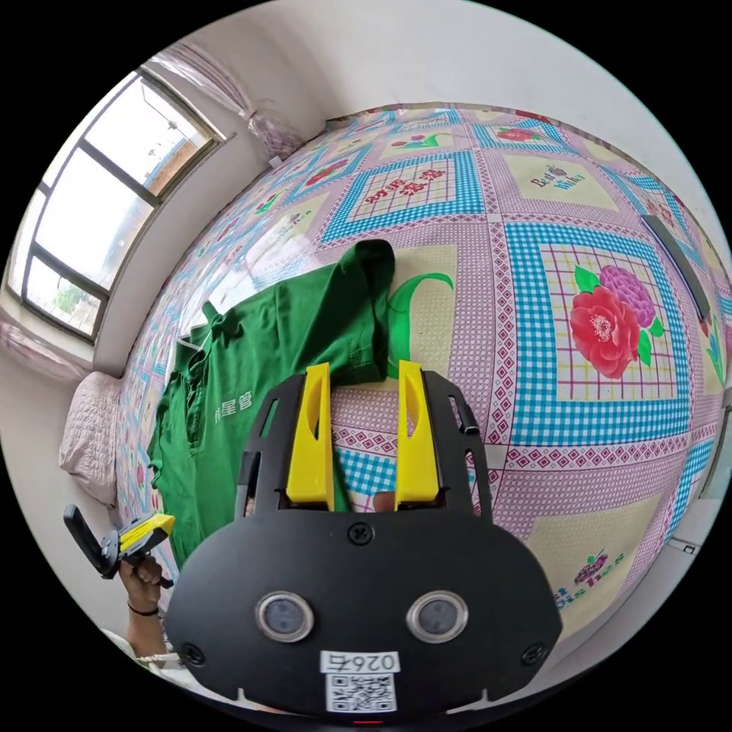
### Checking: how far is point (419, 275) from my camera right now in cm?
22

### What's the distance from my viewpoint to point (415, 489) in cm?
6

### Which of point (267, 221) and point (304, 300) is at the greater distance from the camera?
point (267, 221)

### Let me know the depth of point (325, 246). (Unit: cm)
31

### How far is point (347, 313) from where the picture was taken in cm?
23

